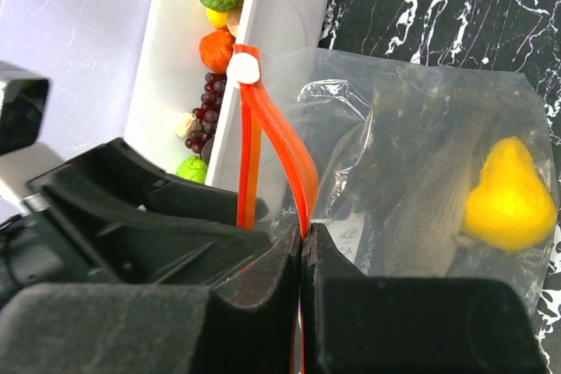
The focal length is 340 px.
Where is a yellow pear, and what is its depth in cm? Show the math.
Location: (509, 220)
Edges: (494, 246), (533, 165)
Size in pixels = √((533 - 494)² + (246 - 165)²) = 90 px
Actual size ≈ 7.3 cm
Depth = focal length × actual size / size in pixels = 340 × 7.3 / 90 = 27.6 cm
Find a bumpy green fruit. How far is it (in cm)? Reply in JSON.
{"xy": [192, 169], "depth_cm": 60.0}
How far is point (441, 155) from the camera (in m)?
0.361
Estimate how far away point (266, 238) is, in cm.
20.3
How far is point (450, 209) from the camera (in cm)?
34.4
